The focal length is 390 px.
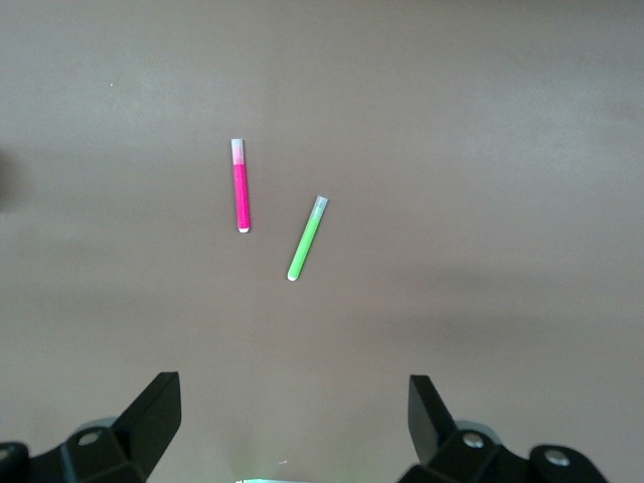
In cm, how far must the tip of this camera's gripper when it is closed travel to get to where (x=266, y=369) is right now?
47.8

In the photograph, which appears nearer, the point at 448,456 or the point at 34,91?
the point at 448,456

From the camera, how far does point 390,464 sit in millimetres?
652

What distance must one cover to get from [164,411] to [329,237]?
0.454 m

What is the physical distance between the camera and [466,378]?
0.627 meters

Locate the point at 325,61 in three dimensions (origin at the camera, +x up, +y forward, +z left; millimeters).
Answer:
(251, 536, -1)

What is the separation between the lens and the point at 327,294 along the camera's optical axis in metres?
0.596

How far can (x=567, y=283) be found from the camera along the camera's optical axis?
1.979ft

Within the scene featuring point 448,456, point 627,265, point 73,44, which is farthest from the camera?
point 627,265

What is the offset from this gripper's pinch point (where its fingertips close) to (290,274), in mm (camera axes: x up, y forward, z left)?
(13, 419, 40)

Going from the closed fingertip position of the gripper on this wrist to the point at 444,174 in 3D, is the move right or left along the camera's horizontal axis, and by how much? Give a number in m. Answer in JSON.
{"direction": "right", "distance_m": 0.186}

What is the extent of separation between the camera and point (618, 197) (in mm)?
581

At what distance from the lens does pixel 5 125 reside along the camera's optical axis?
1.769ft

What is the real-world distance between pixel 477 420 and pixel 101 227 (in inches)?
26.23

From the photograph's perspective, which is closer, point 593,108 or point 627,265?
point 593,108

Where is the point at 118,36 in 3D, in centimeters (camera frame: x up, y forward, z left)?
(28.0, 52.3, 28.0)

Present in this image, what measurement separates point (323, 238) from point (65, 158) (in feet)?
1.265

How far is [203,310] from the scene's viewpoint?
59.4 cm

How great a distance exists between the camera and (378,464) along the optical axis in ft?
2.137

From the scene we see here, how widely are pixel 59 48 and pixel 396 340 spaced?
2.091 feet

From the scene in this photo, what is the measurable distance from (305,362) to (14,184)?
50.0cm

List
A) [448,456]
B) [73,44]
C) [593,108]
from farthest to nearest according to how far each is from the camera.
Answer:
[593,108], [73,44], [448,456]

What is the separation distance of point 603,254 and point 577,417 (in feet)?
0.916

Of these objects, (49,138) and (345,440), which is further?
(345,440)

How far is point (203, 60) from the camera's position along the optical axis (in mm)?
532

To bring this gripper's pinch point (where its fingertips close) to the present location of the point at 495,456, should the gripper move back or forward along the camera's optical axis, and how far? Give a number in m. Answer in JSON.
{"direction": "back", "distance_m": 0.064}

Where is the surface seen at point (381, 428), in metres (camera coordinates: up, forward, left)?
(-0.305, 0.639, -0.094)
